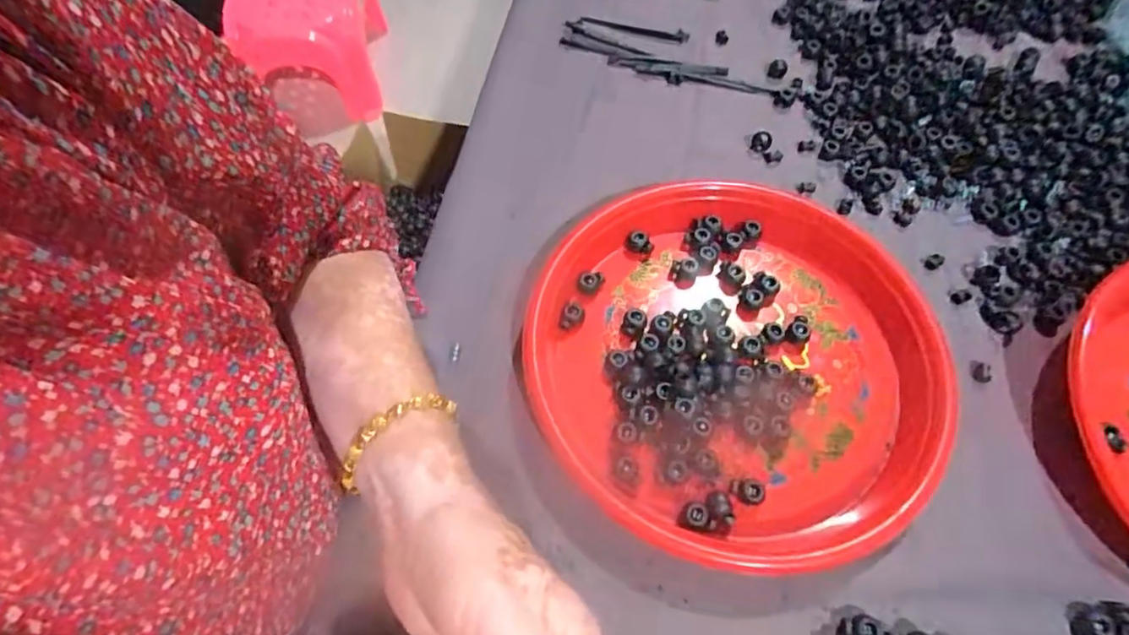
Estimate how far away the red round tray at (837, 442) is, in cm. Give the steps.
Opposite edges: (520, 379), (957, 379)
Actual span ≈ 27.8 cm
Span in pixels = 957 - 520 = 437 px
Focal length ≈ 600 px
Depth = focal length · actual span / span in pixels = 600 · 27.8 / 437 = 38.2 cm
